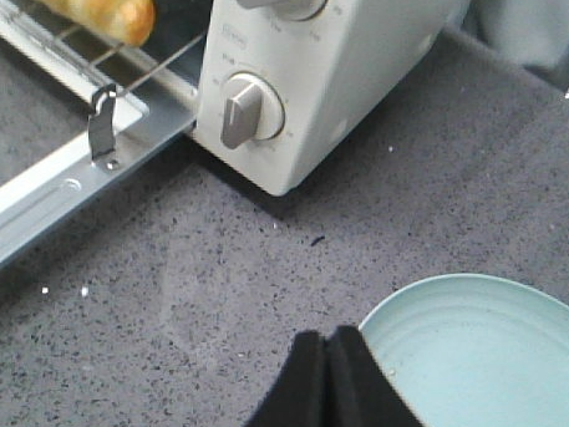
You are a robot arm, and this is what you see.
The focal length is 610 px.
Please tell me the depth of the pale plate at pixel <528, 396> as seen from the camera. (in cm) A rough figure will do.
About 34 centimetres
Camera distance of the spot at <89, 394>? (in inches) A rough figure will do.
About 11 inches
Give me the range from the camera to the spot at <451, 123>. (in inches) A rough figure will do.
About 19 inches
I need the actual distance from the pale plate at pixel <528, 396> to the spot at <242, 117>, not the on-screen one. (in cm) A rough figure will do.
About 22 centimetres
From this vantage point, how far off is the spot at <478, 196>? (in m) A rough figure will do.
About 0.44 metres
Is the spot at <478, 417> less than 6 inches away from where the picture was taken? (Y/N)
N
